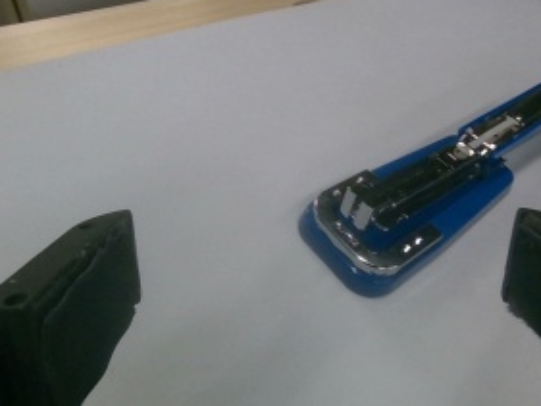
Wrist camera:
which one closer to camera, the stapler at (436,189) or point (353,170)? stapler at (436,189)
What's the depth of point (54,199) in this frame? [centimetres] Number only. 20.9
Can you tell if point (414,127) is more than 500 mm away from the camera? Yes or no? No.
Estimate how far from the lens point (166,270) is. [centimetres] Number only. 18.9
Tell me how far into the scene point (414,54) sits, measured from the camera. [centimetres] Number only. 35.0
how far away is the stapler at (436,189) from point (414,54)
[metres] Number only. 0.190
